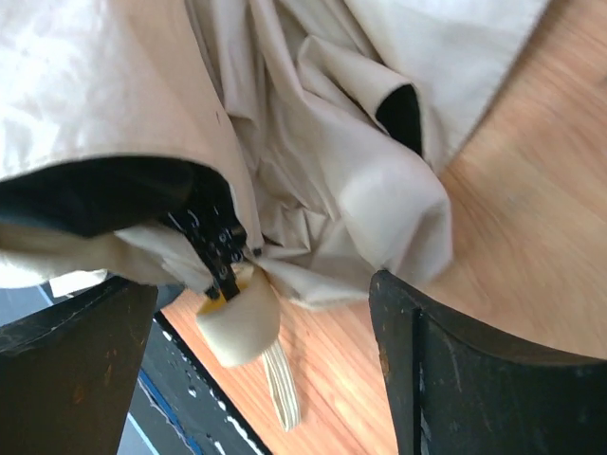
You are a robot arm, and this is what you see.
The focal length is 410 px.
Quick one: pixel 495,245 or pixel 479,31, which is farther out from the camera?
pixel 495,245

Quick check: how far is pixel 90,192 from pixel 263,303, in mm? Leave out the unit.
83

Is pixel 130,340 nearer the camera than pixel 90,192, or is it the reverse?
pixel 90,192

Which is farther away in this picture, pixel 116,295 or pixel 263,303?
pixel 263,303

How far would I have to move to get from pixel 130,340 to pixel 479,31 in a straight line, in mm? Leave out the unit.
137

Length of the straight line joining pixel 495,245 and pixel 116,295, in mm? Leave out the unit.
120

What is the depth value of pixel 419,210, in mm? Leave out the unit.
134

